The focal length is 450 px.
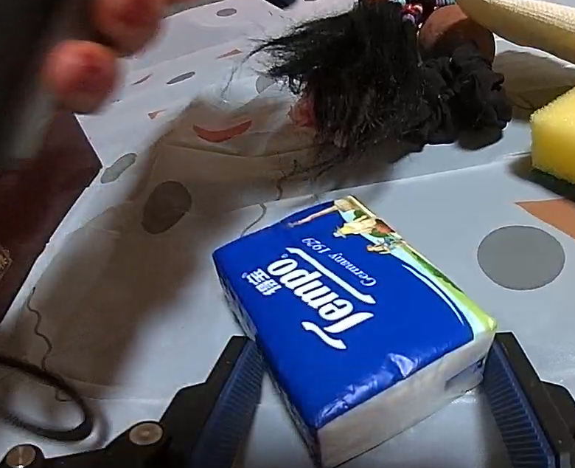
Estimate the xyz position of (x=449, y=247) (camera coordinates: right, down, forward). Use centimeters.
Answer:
(5.8, 0.5, 15.6)

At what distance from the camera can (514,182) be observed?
0.170 m

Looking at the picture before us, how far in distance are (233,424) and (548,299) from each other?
10.0 cm

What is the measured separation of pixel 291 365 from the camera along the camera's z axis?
100 mm

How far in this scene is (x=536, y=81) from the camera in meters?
0.224

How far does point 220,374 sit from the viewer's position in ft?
0.324

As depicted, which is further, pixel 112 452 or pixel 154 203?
pixel 154 203

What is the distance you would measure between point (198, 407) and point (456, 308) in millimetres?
64

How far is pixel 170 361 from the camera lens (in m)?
0.154

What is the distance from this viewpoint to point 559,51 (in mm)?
170

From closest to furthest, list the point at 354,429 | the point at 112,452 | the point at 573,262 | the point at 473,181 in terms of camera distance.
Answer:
the point at 112,452 → the point at 354,429 → the point at 573,262 → the point at 473,181

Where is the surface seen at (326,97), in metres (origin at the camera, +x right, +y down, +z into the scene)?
(0.016, -0.060, 0.193)

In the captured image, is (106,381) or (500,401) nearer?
(500,401)

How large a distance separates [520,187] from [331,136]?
0.085 meters

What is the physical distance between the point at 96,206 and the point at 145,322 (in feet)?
0.402

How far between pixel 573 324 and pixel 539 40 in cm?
13.8

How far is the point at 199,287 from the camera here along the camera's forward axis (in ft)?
0.591

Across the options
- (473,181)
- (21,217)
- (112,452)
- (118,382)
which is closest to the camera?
(112,452)

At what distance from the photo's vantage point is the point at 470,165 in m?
0.187

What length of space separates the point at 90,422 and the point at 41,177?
0.173m

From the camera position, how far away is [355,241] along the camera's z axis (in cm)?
13.0

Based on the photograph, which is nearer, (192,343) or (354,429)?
(354,429)

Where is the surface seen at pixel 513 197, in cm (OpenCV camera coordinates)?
(8.9, -1.4, 16.4)
